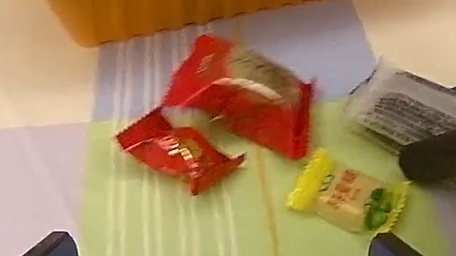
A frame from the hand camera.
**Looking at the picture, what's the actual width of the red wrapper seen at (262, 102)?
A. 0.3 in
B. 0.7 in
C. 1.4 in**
C

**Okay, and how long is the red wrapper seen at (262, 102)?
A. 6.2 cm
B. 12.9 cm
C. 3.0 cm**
A

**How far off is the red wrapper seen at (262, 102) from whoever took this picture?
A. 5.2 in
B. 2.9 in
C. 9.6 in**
C

